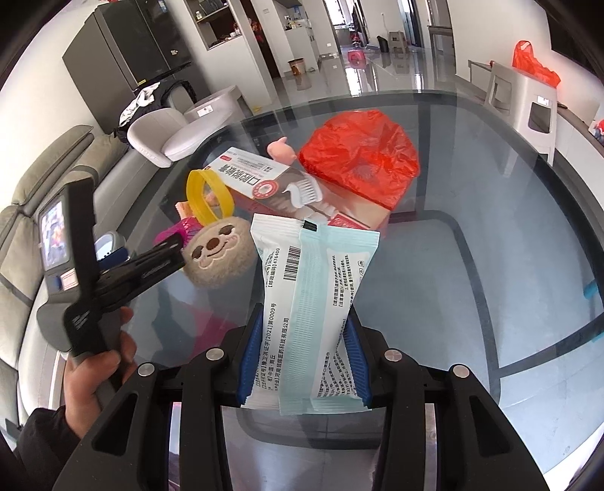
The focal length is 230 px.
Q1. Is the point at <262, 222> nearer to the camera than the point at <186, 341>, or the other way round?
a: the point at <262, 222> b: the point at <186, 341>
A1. a: the point at <262, 222>

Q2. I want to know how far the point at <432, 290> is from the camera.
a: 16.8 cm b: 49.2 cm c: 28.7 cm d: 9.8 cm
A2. a: 16.8 cm

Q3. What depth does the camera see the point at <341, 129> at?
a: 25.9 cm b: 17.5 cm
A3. b: 17.5 cm

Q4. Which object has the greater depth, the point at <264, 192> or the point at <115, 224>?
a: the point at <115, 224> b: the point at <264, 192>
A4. a: the point at <115, 224>

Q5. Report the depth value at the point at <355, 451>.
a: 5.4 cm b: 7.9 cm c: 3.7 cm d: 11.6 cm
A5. d: 11.6 cm

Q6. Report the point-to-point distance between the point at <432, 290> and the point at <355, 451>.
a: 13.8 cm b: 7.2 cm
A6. a: 13.8 cm

